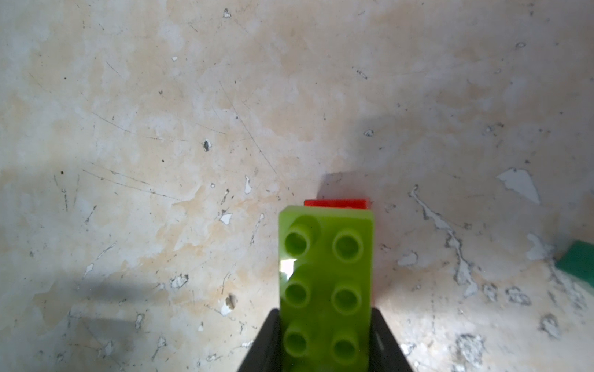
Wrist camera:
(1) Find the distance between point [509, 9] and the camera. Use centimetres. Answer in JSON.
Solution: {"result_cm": 10.9}
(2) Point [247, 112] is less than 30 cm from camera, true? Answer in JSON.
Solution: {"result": true}
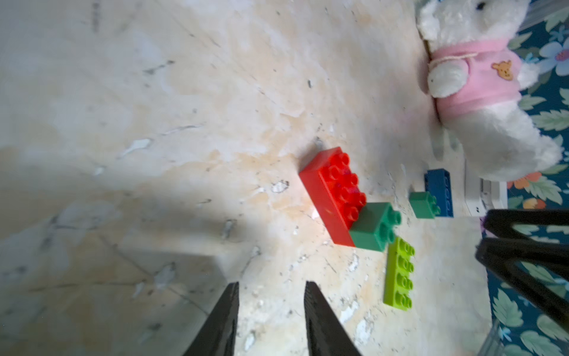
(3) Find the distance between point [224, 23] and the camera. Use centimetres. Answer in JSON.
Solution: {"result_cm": 12.2}
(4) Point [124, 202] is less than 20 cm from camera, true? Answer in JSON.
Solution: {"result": true}
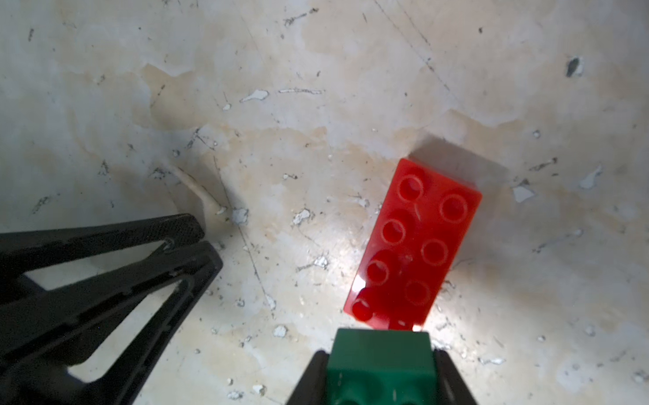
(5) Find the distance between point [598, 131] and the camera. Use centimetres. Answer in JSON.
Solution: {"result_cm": 9.3}
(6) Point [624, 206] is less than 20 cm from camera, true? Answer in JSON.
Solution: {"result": true}
